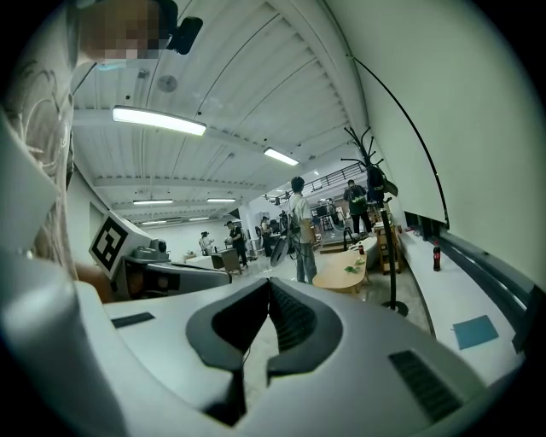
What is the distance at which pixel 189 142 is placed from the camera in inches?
76.69

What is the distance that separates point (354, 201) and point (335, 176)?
1623 mm

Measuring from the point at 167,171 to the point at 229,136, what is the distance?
1.76m

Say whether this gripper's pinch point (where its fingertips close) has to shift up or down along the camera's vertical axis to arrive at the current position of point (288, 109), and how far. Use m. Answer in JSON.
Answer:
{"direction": "up", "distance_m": 1.848}

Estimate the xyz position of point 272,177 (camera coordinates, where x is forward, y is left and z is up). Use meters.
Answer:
(4.601, -0.039, 1.409)

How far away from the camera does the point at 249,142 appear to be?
95.31 inches

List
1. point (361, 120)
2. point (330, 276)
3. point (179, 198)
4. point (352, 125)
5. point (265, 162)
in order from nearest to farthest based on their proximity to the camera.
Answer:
point (330, 276) → point (361, 120) → point (352, 125) → point (265, 162) → point (179, 198)

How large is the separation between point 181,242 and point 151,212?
5.755 feet

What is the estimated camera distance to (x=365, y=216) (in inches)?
116.53

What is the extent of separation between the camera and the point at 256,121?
6.356ft

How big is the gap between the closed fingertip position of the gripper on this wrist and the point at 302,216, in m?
1.60

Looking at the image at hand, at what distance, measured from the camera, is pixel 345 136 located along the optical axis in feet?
9.14

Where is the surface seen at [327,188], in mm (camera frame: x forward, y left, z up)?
(4295, -1959, 1001)

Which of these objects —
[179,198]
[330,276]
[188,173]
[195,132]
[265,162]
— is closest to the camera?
[330,276]

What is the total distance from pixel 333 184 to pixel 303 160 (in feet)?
4.63

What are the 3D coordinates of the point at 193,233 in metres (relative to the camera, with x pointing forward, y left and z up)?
(4.922, 3.275, -0.705)

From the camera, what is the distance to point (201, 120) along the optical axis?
1.58 m

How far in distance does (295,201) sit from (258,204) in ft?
10.80

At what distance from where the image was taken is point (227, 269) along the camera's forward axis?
3252 millimetres

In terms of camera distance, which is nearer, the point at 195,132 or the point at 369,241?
the point at 195,132

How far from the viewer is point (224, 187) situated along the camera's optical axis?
402.3 centimetres

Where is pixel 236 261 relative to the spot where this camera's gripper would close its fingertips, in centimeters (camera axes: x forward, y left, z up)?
(333.0, 96.1, -120.2)

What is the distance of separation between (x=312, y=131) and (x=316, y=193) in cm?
233.7

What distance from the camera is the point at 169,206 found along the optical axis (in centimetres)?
414.1

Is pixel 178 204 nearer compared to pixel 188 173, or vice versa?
pixel 188 173

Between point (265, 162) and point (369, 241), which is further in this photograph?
point (265, 162)

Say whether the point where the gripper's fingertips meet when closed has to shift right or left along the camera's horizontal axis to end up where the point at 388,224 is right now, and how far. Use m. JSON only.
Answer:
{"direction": "right", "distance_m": 0.949}
